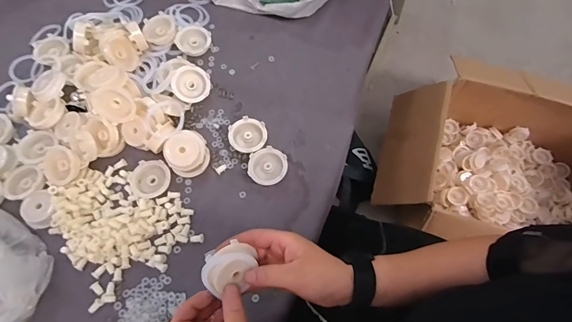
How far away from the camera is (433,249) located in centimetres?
35.8

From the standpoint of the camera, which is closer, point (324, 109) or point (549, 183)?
point (324, 109)

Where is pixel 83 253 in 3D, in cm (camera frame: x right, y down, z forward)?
(-25.9, 11.9, 47.0)

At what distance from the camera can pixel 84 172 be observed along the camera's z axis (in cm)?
51.0

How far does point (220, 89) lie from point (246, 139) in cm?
10.1

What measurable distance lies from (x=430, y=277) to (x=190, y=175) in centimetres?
33.5

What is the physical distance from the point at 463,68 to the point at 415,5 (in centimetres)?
62.4

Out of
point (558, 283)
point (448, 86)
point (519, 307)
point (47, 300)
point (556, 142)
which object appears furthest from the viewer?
point (556, 142)

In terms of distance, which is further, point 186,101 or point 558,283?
point 186,101

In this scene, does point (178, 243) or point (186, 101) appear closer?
point (178, 243)

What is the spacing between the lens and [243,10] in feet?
1.987

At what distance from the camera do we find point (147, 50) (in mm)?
582

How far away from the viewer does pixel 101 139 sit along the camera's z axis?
518 millimetres

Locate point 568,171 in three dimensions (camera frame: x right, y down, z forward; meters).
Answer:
(0.953, 0.037, 1.101)

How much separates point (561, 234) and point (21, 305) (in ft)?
1.839

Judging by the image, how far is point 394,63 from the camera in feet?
4.675

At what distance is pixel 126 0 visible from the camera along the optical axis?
0.627m

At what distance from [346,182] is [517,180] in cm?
54.1

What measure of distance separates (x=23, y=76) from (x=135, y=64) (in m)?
0.192

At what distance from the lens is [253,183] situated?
498 mm

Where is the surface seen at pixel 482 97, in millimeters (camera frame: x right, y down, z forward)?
(587, -191, 992)

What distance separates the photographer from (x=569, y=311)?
10.62 inches

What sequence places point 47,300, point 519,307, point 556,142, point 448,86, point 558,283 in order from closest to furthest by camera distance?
point 558,283
point 519,307
point 47,300
point 448,86
point 556,142
